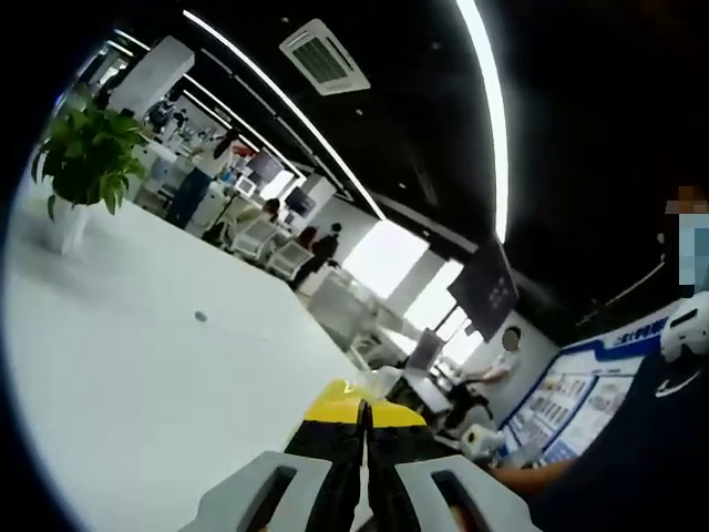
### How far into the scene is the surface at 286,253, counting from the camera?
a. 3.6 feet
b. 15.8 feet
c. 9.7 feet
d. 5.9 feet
c

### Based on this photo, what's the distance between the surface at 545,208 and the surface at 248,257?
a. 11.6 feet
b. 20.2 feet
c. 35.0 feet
a

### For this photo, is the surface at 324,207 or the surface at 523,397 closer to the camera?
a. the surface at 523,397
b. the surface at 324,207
a

